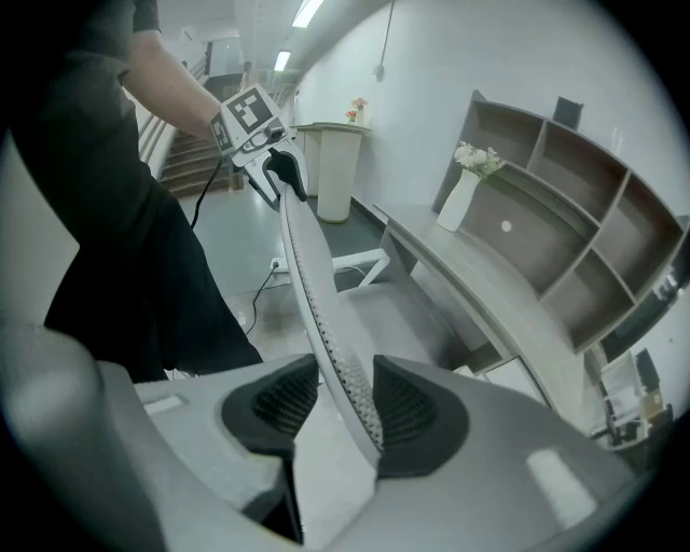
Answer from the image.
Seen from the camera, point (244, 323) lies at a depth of 35.2 in.
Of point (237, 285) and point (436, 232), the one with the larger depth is point (237, 285).
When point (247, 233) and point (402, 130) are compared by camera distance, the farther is point (247, 233).
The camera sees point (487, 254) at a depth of 20.5 in.
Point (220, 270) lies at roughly 33.8 in from the camera.
